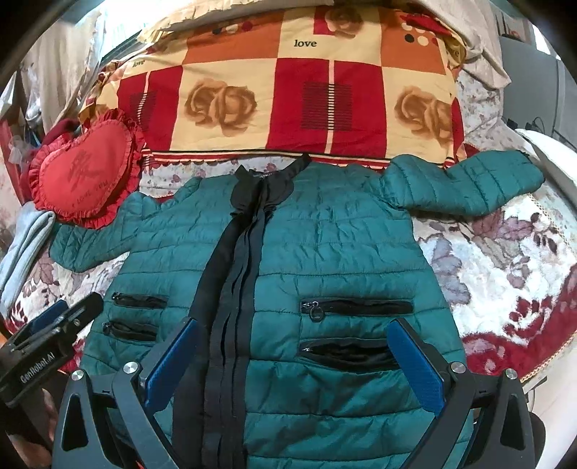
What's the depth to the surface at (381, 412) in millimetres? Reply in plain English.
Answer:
The surface at (381, 412) sits 139 mm from the camera.
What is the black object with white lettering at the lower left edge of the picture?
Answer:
It is a camera marked Nikon.
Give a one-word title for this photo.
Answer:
Jacket
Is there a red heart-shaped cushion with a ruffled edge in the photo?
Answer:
Yes, there is a red heart-shaped cushion with a ruffled edge.
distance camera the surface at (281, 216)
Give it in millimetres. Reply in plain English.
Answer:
Looking through the camera, the surface at (281, 216) is about 310 mm away.
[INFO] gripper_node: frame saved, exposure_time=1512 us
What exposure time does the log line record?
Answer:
The log line records an exposure time of 1512 us.
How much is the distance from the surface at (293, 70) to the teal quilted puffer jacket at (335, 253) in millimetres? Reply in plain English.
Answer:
In the real scene, the surface at (293, 70) and the teal quilted puffer jacket at (335, 253) are separated by 477 mm, point to point.
